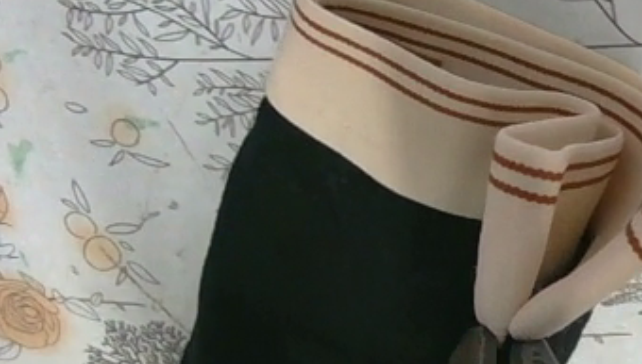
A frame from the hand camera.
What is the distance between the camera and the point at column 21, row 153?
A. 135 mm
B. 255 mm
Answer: B.
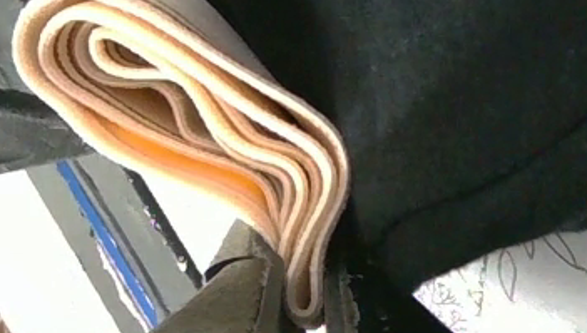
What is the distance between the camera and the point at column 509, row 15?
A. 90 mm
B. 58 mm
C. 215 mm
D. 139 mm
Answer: A.
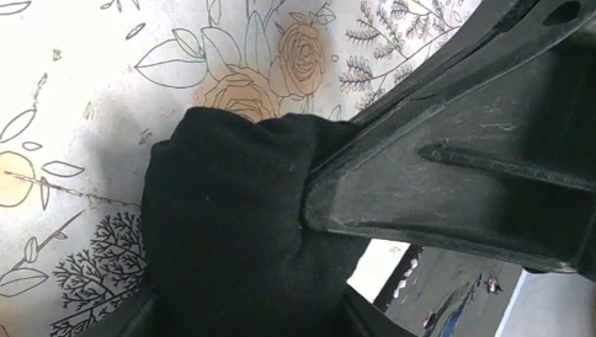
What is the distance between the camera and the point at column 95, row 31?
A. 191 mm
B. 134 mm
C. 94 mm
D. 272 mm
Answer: B.
